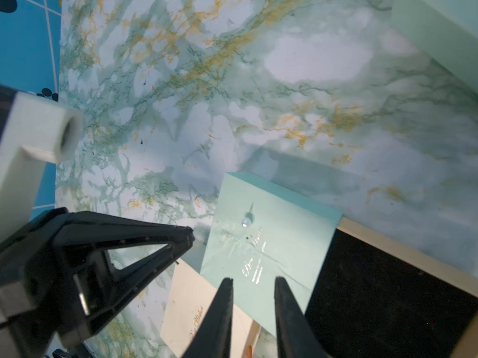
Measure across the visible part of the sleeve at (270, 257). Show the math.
True size ≈ 9.1 cm
Opposite edges: (209, 234), (317, 276)
Apparent size = √((317 − 209)² + (276 − 234)²) = 116 px
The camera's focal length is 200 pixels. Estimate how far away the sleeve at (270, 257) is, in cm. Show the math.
Distance = focal length × true size ÷ apparent size = 200 × 9.1 ÷ 116 = 15.7 cm
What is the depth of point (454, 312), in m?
0.11
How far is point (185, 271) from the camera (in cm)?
19.2
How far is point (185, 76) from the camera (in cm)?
23.9
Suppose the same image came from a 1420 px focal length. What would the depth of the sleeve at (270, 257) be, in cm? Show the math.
Distance = focal length × true size ÷ apparent size = 1420 × 9.1 ÷ 116 = 111.4 cm
